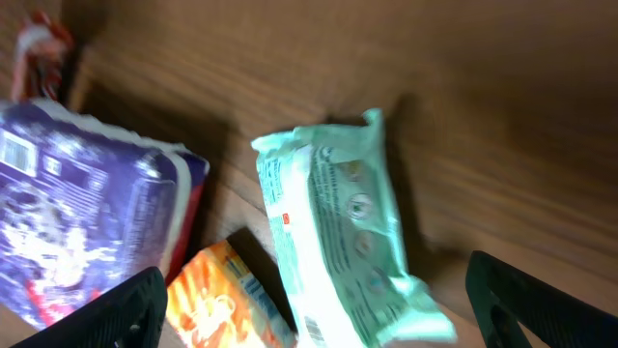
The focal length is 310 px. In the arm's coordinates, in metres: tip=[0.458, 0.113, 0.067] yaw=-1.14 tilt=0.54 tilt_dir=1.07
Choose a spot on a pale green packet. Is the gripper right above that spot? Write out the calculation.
Pale green packet: pixel (363, 305)
Going straight down, the gripper lands at: (339, 253)
Offset right in the image ≈ 0.009 m
Offset up in the image ≈ -0.023 m
Image right, in the arm's axes = (cos(yaw), sin(yaw)) = (cos(-1.14), sin(-1.14)) = (0.418, -0.909)
Image up, in the arm's axes = (-sin(yaw), cos(yaw)) = (0.909, 0.418)
Move = offset right × image right + offset up × image up = 0.009 × (0.418, -0.909) + (-0.023) × (0.909, 0.418) = (-0.017, -0.018) m
Goal = tip + move = (0.458, 0.113) + (-0.017, -0.018) = (0.441, 0.095) m
Length of the move = √((-0.017)² + (-0.018)²) = 0.025 m
Lined up (within 0.02 m)? 0.025 ≥ 0.02, so no
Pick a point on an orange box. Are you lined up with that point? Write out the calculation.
Orange box: pixel (222, 314)
Going straight down, the gripper lands at: (339, 253)
Offset right in the image ≈ -0.066 m
Offset up in the image ≈ -0.041 m
Image right, in the arm's axes = (cos(yaw), sin(yaw)) = (cos(-1.14), sin(-1.14)) = (0.418, -0.909)
Image up, in the arm's axes = (-sin(yaw), cos(yaw)) = (0.909, 0.418)
Move = offset right × image right + offset up × image up = -0.066 × (0.418, -0.909) + (-0.041) × (0.909, 0.418) = (-0.065, 0.043) m
Goal = tip + move = (0.458, 0.113) + (-0.065, 0.043) = (0.393, 0.156) m
Length of the move = √((-0.065)² + 0.043²) = 0.078 m
Lined up (within 0.02 m)? 0.078 ≥ 0.02, so no
